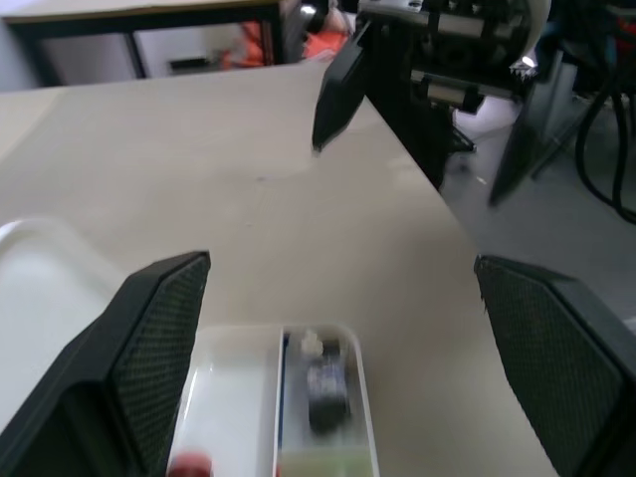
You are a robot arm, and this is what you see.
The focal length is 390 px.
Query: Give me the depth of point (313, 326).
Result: The depth is 21.8 centimetres.
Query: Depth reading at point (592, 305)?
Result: 6.8 centimetres, roughly.
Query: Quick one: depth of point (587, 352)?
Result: Close to 6.2 centimetres.
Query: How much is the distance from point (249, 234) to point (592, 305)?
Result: Close to 24.5 centimetres.
